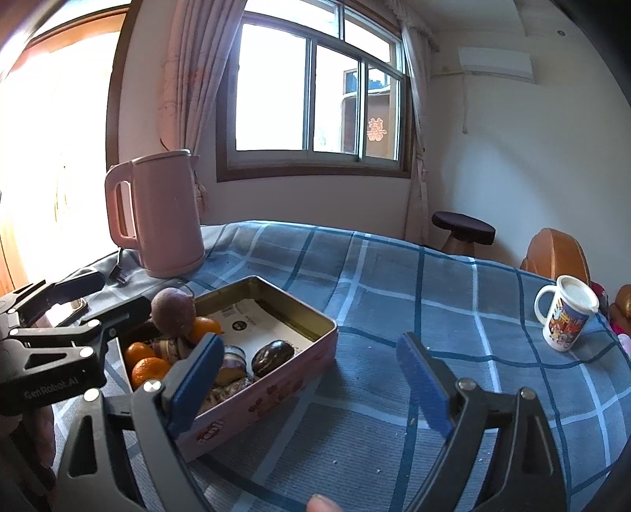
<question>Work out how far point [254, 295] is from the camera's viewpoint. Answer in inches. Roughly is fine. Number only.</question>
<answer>13</answer>
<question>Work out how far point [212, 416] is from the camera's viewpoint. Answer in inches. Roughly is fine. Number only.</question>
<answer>5</answer>
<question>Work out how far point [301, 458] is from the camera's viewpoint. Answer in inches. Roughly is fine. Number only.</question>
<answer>6</answer>
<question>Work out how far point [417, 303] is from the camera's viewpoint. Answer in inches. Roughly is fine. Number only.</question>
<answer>13</answer>
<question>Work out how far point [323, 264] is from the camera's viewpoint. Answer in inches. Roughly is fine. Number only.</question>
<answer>16</answer>
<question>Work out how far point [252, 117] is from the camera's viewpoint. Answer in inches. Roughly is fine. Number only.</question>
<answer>45</answer>
